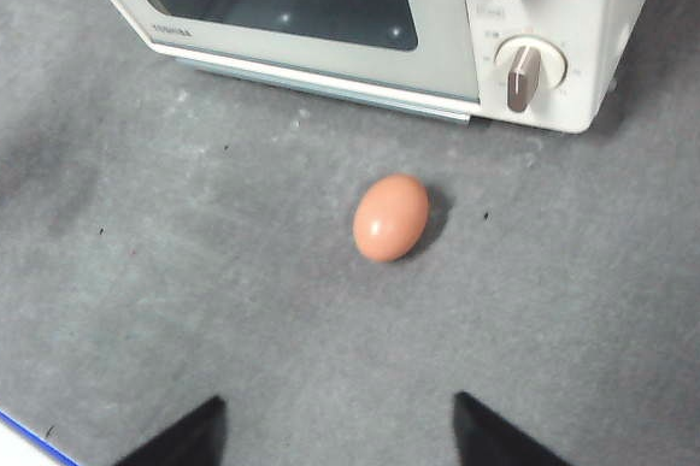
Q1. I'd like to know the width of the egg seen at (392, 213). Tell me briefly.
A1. The egg seen at (392, 213): about 4 cm.

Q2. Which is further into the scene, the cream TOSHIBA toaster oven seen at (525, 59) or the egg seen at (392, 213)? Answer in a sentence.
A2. That's the egg.

